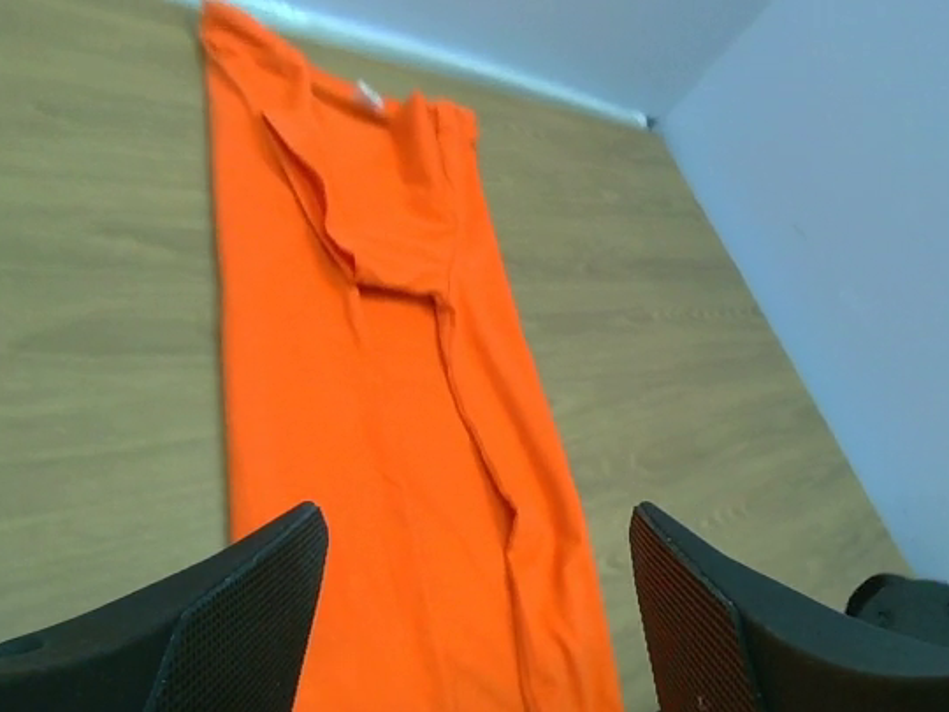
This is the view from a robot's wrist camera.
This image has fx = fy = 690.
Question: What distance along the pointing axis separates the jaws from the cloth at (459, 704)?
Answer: ~4.5 centimeters

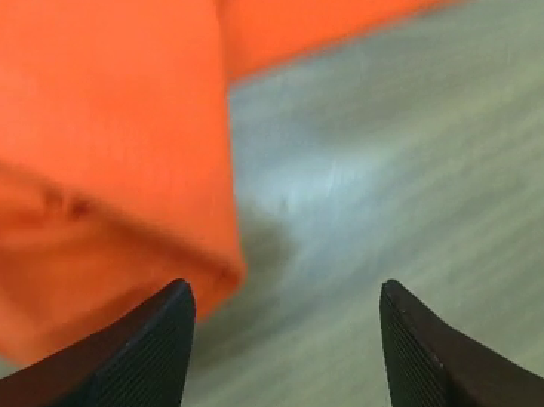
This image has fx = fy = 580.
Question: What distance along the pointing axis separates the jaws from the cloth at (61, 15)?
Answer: ~5.3 centimeters

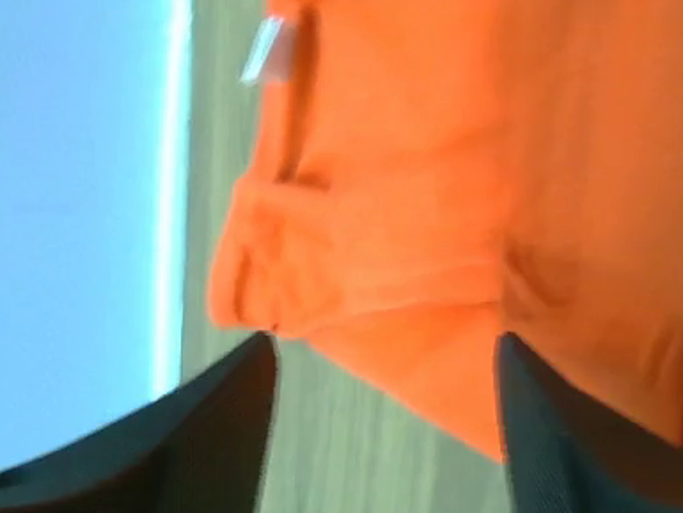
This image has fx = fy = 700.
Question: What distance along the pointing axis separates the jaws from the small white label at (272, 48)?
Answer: ~14.9 centimeters

